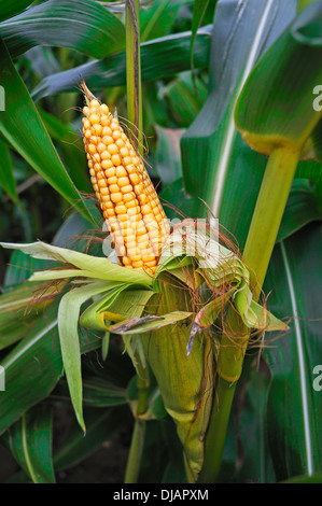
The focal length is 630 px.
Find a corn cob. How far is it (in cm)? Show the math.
Location: (123, 188)
Edge pixels: (84, 83), (153, 272)
Size in the image = √((153 - 84)² + (272 - 83)²) = 201 px
Physical size ≈ 14.3 cm
Distance from the camera = focal length · physical size / size in the image = 630 · 14.3 / 201 = 44.8 cm
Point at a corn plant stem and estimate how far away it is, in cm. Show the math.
Location: (257, 273)
Edge pixels: (203, 480), (283, 148)
Size in the image = √((283 - 203)² + (480 - 148)²) = 342 px
Physical size ≈ 24.2 cm
Distance from the camera = focal length · physical size / size in the image = 630 · 24.2 / 342 = 44.6 cm
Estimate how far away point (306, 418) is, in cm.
55.1
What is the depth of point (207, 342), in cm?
48.0
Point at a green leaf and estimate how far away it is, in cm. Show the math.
Location: (114, 66)
Edge pixels: (32, 92), (207, 44)
Size in the image = √((207 - 32)² + (92 - 44)²) = 181 px
Physical size ≈ 17.9 cm
Distance from the camera = focal length · physical size / size in the image = 630 · 17.9 / 181 = 62.3 cm
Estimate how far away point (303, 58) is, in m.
0.38
